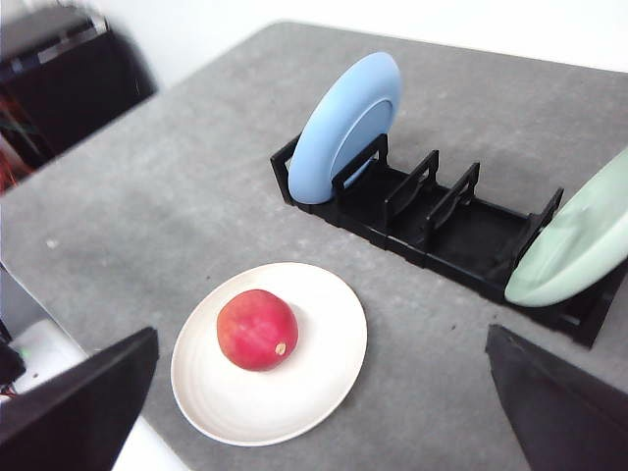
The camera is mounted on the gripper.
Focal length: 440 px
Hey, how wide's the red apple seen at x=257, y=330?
about 0.075 m
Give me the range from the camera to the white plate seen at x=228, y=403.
about 0.436 m
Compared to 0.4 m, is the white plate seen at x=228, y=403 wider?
no
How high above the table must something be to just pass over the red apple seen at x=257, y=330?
about 0.069 m
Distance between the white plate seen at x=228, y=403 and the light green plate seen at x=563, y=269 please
about 0.322 m
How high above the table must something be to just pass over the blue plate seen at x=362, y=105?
about 0.188 m
